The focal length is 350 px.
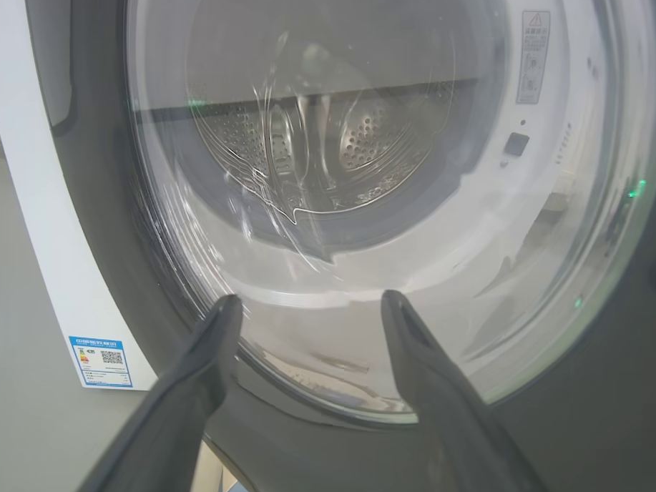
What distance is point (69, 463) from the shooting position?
43.6 centimetres

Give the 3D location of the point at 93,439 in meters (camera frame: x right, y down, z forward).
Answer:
(-0.319, 0.264, 0.464)

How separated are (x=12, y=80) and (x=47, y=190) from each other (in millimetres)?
101

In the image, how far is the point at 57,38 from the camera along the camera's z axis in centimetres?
23.4

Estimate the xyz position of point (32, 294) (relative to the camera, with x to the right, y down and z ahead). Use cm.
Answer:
(-55.0, 9.2, 63.1)

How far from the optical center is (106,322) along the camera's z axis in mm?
432

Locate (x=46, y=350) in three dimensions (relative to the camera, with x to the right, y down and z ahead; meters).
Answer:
(-0.458, 0.170, 0.554)

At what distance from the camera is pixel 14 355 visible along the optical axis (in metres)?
0.531

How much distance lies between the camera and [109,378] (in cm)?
49.6

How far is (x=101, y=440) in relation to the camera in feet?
1.526

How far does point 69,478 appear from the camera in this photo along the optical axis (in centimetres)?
42.2

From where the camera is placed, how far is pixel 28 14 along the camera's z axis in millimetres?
234

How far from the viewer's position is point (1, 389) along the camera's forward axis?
1.592 feet
